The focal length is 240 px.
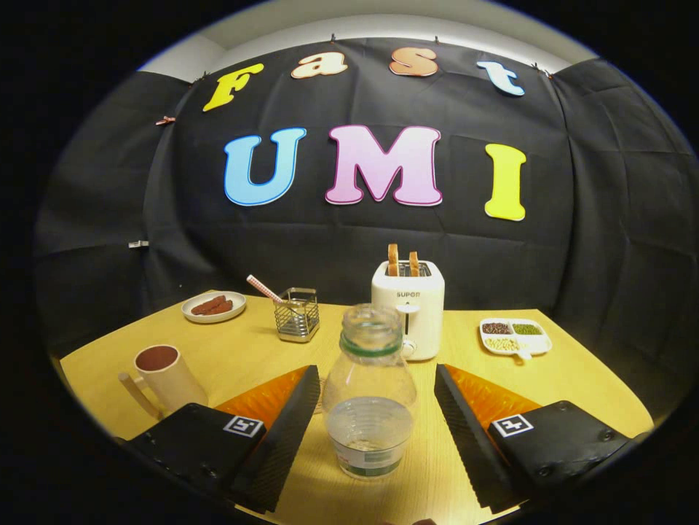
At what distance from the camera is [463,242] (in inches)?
24.73

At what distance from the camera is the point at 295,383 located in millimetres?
115

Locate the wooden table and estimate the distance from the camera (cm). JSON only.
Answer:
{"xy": [258, 350], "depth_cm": 40.5}

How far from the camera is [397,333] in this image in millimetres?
115

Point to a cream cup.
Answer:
[164, 375]

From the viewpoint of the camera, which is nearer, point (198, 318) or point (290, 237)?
point (198, 318)

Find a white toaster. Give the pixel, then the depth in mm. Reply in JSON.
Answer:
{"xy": [409, 310], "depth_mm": 335}

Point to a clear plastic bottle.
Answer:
(369, 397)

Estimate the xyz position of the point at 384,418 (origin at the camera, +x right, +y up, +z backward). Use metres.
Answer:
(0.016, -0.102, -0.107)

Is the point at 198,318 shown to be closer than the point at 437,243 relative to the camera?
Yes

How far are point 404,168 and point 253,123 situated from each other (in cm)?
59.9

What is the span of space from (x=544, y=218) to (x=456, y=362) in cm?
61.3

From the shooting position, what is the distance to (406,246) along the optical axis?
26.07 inches

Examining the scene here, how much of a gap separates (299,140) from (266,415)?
2.635ft

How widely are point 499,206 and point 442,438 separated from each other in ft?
2.245

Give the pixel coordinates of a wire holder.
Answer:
(296, 316)

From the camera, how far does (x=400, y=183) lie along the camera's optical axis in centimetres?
63.4

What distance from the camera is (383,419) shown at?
10.7 cm

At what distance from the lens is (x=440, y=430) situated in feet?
0.639

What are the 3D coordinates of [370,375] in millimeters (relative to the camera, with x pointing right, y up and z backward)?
(10, -67, -111)

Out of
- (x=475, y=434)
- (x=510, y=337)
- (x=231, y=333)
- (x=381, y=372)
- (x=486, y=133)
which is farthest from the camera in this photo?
(x=486, y=133)

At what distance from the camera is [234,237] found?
2.572ft
